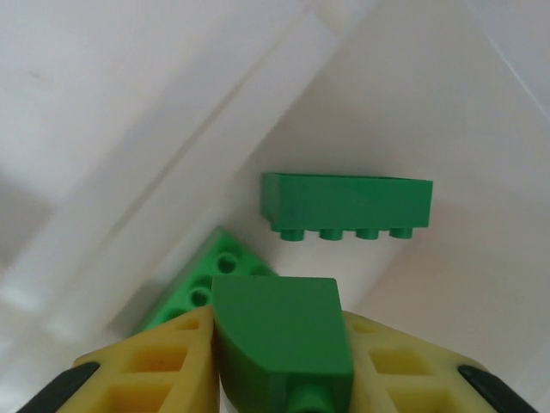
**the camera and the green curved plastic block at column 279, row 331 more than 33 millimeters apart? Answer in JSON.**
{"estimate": true}

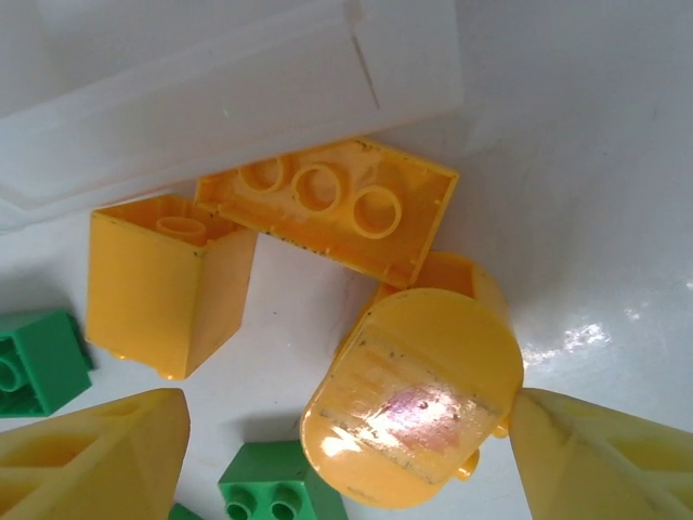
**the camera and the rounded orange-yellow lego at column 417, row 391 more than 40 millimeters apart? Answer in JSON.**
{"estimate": true}

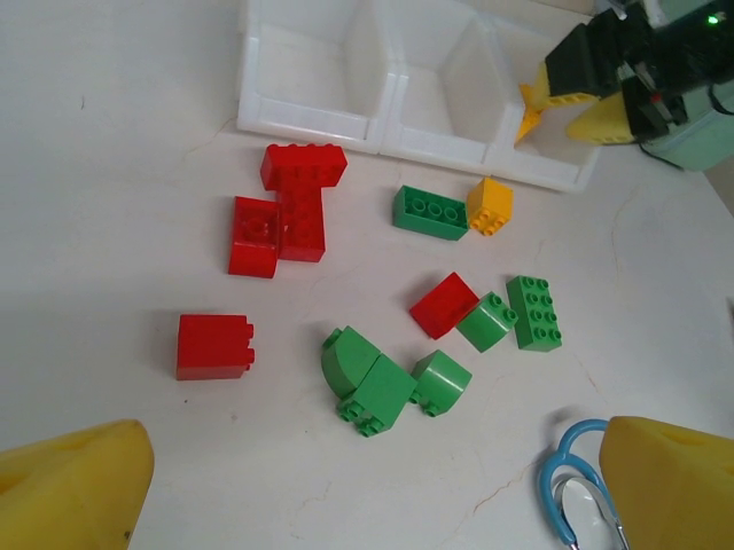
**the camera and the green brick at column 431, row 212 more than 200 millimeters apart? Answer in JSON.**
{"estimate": true}

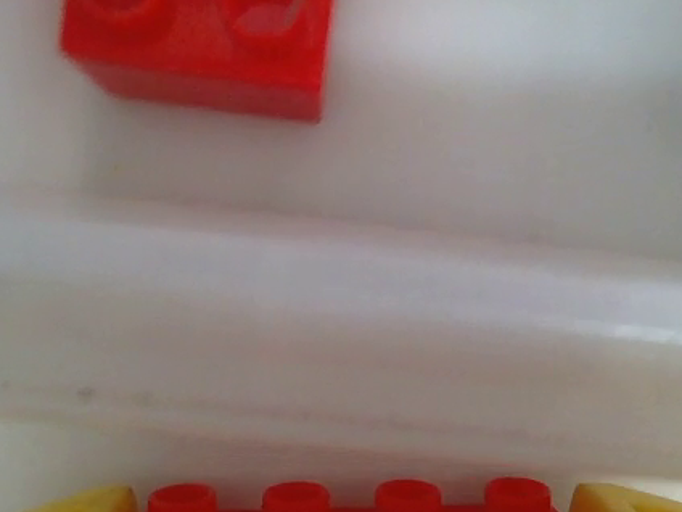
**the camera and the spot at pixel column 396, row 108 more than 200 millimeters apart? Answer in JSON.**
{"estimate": false}

